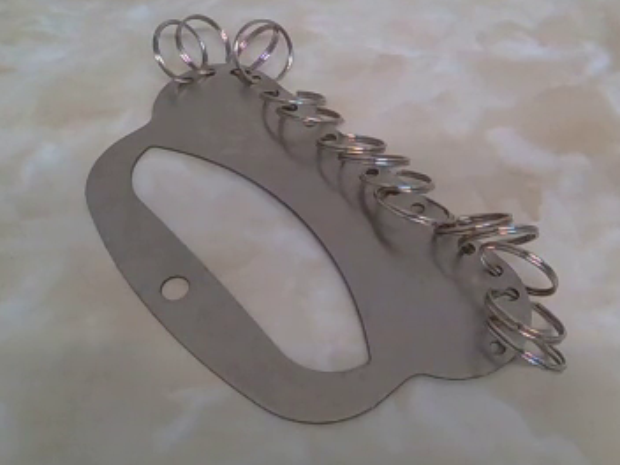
### How much distance separates the camera from the spot at (x=568, y=60)?
Roughly 25.8 centimeters.

### Could you estimate how far the spot at (x=88, y=136) is from the camera?
Roughly 23.6 centimeters.

### Check whether the spot at (x=180, y=453) lies at a greater depth than the spot at (x=441, y=147). (Y/N)
N.

